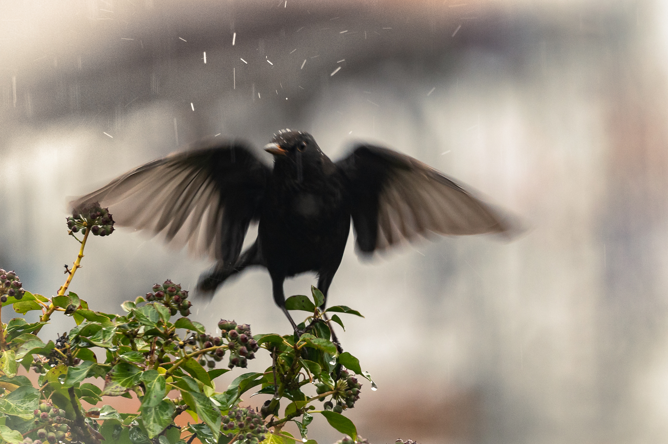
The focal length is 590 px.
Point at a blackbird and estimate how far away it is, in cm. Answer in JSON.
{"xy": [290, 206], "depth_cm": 41.7}
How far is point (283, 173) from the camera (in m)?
0.417
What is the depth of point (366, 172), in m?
0.449
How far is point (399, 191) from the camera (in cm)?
45.4
